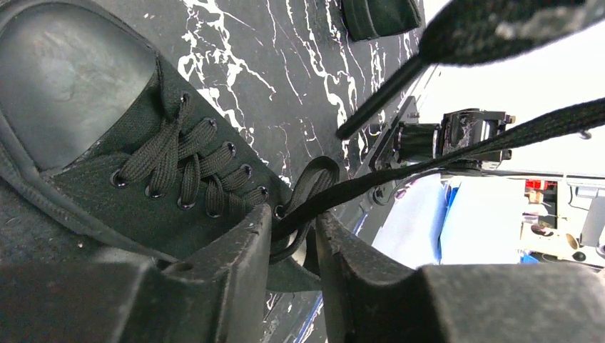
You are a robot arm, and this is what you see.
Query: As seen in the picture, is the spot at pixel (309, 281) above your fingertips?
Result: no
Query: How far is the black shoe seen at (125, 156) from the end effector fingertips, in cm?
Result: approx 8cm
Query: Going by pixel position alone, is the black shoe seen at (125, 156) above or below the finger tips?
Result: above
